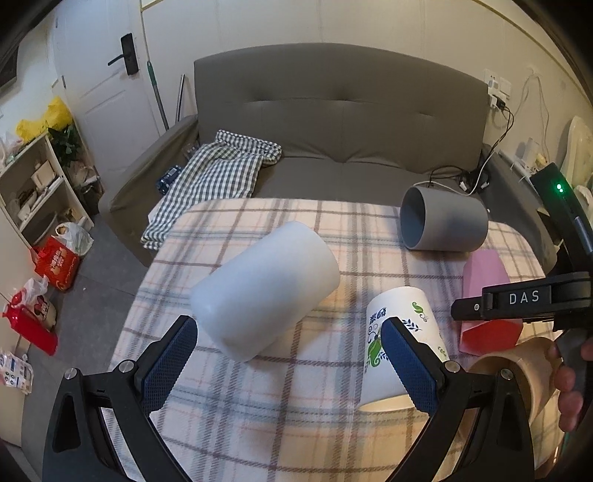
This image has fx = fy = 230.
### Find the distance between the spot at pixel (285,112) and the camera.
27.7 inches

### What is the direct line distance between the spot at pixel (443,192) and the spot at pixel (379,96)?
24.6 inches

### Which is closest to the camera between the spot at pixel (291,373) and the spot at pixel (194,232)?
the spot at pixel (291,373)

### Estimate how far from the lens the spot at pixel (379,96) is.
23.4 inches

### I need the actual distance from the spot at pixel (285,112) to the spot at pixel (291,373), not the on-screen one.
31.8 inches

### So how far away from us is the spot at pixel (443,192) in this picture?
7.9 inches

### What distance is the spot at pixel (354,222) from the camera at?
10.7 inches

